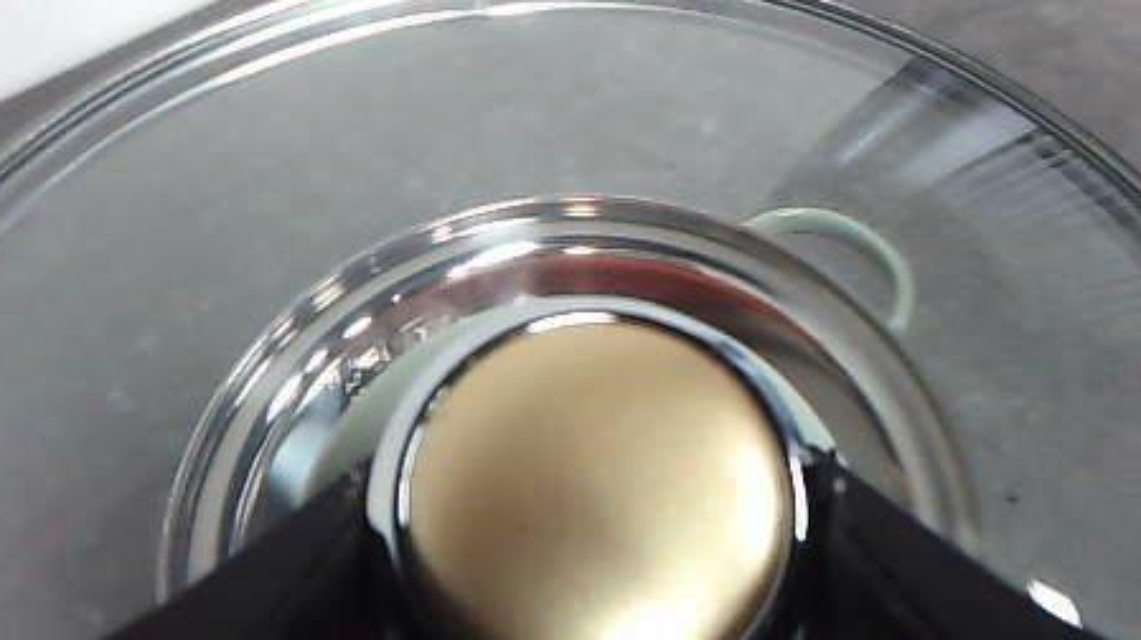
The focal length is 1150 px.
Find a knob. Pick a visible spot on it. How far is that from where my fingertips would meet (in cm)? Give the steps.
Where the fingertips would meet: at (592, 488), depth: about 13.3 cm
Knob: at (598, 521), depth: about 10.7 cm
Forward = object depth - fingertip depth = 10.7 - 13.3 = -2.6 cm
Right of the fingertips: about 0.1 cm
Down from the fingertips: about -0.2 cm
Distance = sqrt(forward^2 + right^2 + down^2) = sqrt((-2.6)^2 + 0.1^2 + (-0.2)^2) = 2.6 cm
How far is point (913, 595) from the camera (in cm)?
9.5
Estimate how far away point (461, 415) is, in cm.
11.2
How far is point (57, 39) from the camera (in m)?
0.669
